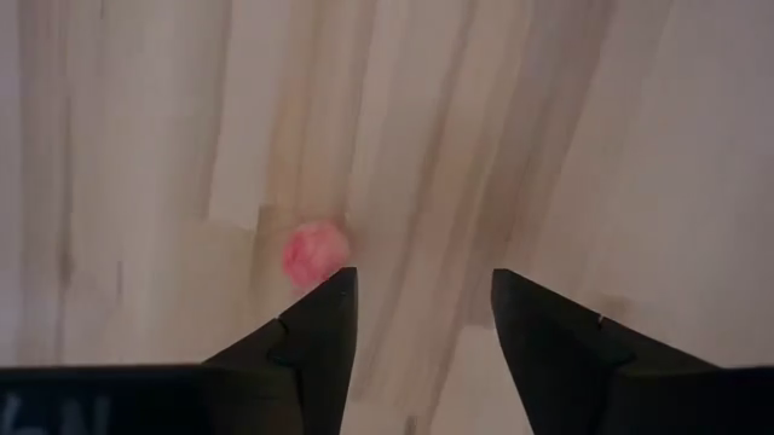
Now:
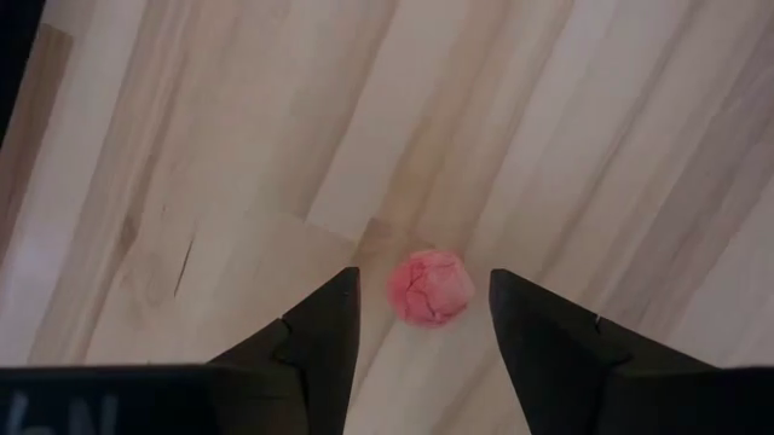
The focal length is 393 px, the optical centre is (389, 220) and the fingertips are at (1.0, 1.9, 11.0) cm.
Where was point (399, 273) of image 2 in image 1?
[288, 248]
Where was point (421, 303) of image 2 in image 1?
[304, 269]
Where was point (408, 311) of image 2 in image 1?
[297, 277]
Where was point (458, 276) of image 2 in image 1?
[333, 240]
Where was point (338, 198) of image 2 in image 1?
[228, 195]
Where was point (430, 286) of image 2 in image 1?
[309, 253]
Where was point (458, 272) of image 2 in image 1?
[333, 237]
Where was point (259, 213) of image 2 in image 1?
[167, 221]
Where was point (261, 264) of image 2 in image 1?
[181, 263]
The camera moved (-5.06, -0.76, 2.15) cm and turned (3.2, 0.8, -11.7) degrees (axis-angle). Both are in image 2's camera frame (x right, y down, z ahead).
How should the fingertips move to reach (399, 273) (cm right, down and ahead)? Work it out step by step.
Same point in image 1: (288, 248)
Lens distortion: small
Without the rotation = (288, 248) rotated by (-3.2, -0.8, 11.7) degrees = (276, 248)
Disparity in x = 276 - 399 = -123 px
Pixels from centre = 276 - 389 = -113 px
Depth = (focal length * move right - pixels from centre * move ahead) / disparity = (393 * (-5.06) - (-113) * 2.15) / (-123) = (-1988.58 - (-242.95)) / (-123) = -1745.63 / (-123) = 14.2 cm
Right of the camera = (x - centre x) * depth / focal length = (399 - 389) * 14.2 / 393 = 0.4 cm
Down from the camera = (y - centre y) * depth / focal length = (273 - 220) * 14.2 / 393 = 1.9 cm
From the fingertips = (right, down, depth) - fingertips = (0.4, 1.9, 14.2) - (1.0, 1.9, 11.0) = (-0.6, 0.0, 3.2) cm
Is that point where the fingertips would close? no
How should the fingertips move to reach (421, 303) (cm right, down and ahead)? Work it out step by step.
Same point in image 1: (304, 269)
Lens distortion: small
Without the rotation = (304, 269) rotated by (-3.2, -0.8, 11.7) degrees = (287, 272)
Disparity in x = 287 - 421 = -134 px
Pixels from centre = 287 - 389 = -102 px
Depth = (focal length * move right - pixels from centre * move ahead) / disparity = (393 * (-5.06) - (-102) * 2.15) / (-134) = (-1988.58 - (-219.3)) / (-134) = -1769.28 / (-134) = 13.2 cm
Right of the camera = (x - centre x) * depth / focal length = (421 - 389) * 13.2 / 393 = 1.1 cm
Down from the camera = (y - centre y) * depth / focal length = (303 - 220) * 13.2 / 393 = 2.8 cm
From the fingertips = (right, down, depth) - fingertips = (1.1, 2.8, 13.2) - (1.0, 1.9, 11.0) = (0.1, 0.9, 2.2) cm
Is that point where the fingertips would close? no
